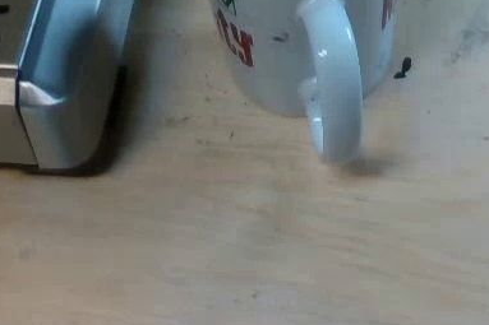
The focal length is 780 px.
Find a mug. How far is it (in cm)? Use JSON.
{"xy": [295, 12], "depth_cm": 30.0}
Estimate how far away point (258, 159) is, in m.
0.362
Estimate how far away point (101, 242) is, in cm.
35.2
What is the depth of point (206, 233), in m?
0.349
